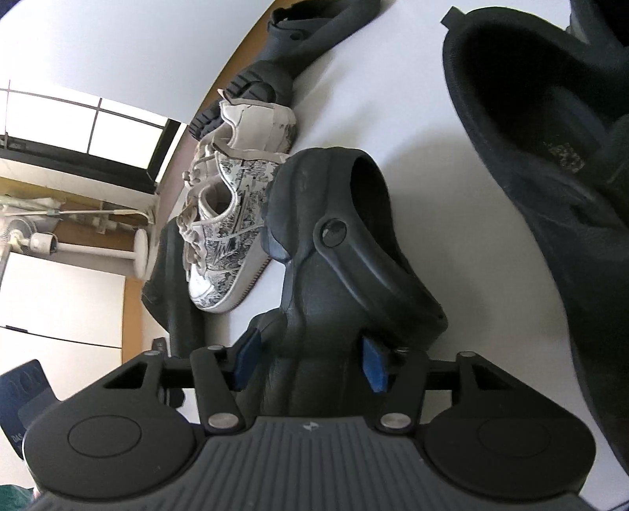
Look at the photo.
Input: does the point at (378, 373) exceed 4.5 cm in distance from the camera
Output: yes
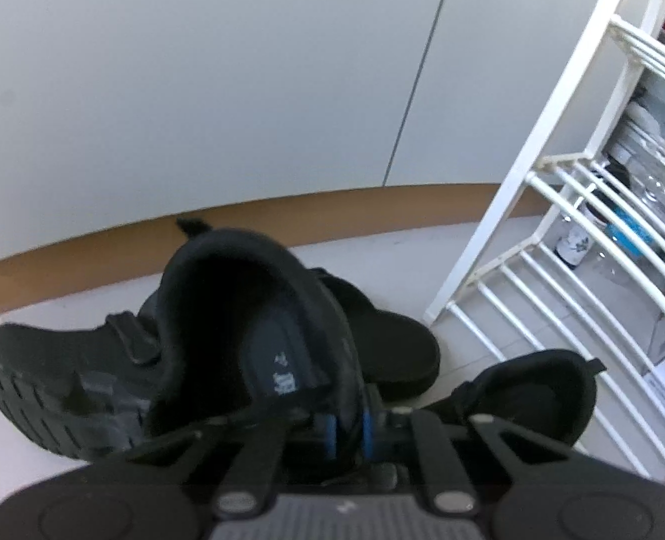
Input: does the point at (280, 61) exceed 15 cm in distance from the camera
Output: yes
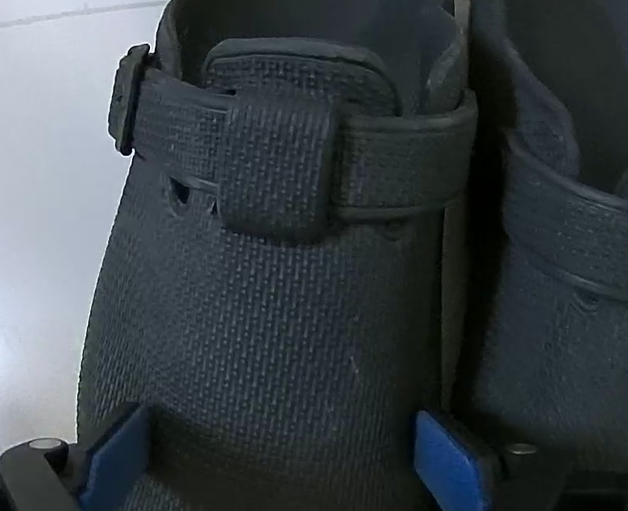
Input: does the point at (255, 393) exceed 5 cm in distance from the camera
Output: yes
